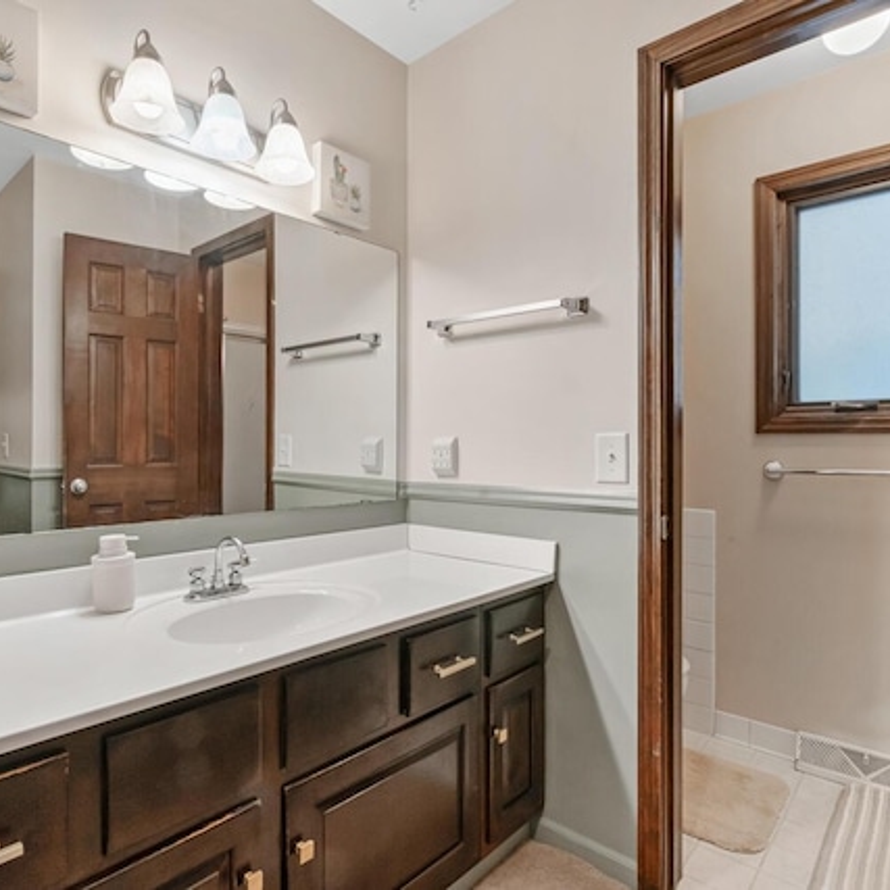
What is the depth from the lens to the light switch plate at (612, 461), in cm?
158.8
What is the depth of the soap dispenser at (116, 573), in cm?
129.3
